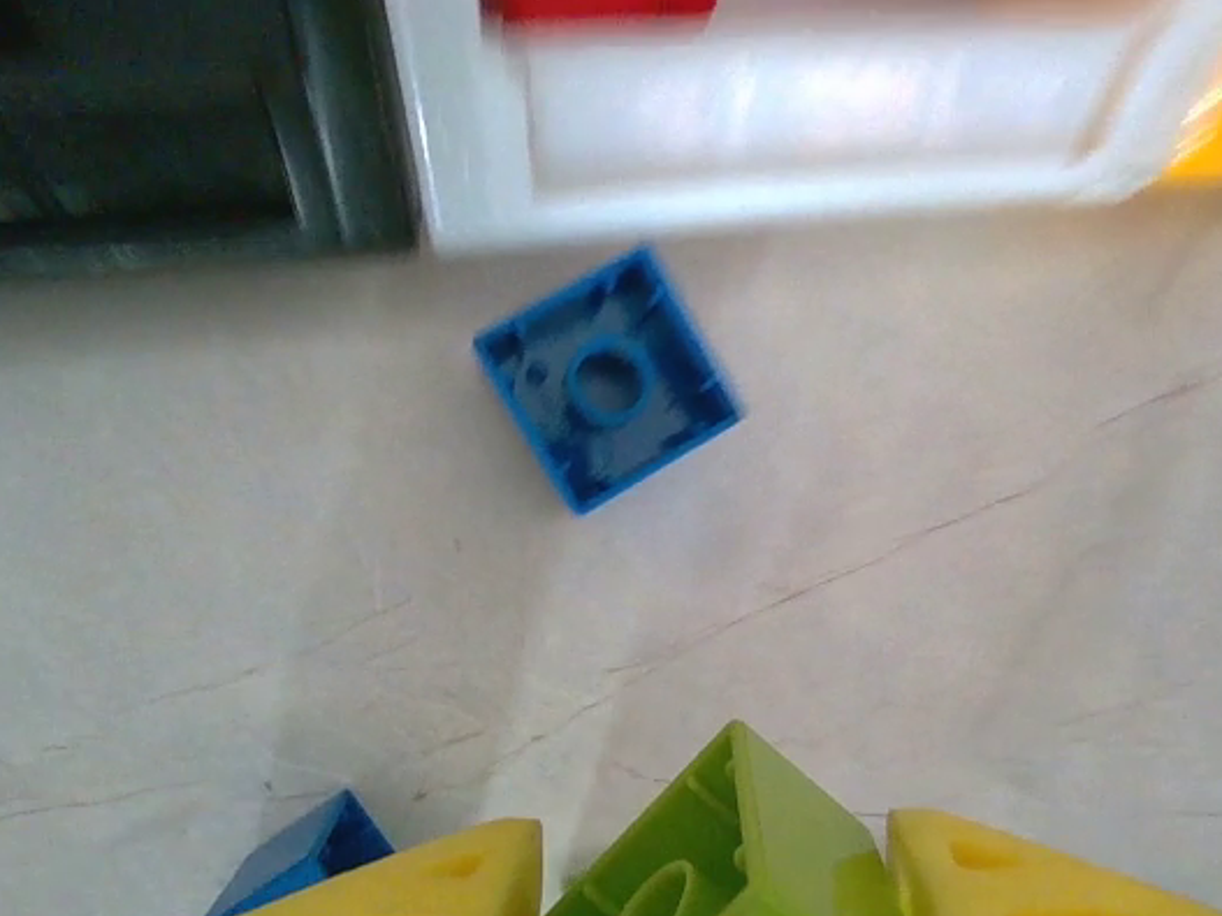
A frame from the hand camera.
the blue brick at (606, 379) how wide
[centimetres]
3.2 cm
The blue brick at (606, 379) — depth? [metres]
0.144 m
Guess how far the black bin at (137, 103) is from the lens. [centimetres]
10.8 cm
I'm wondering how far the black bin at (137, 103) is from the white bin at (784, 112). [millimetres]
83 mm
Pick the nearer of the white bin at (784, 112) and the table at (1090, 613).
the white bin
